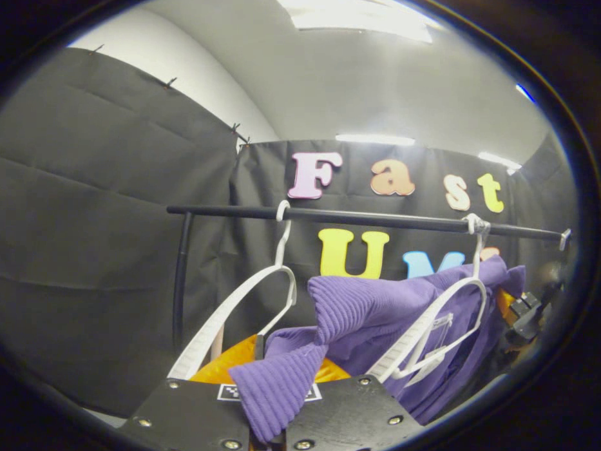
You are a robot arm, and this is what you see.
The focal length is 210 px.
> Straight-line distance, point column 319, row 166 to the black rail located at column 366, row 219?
1130 mm.
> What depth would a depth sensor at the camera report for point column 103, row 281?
470 mm.
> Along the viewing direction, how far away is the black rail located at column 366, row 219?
261 mm.
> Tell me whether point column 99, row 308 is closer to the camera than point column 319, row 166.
Yes.
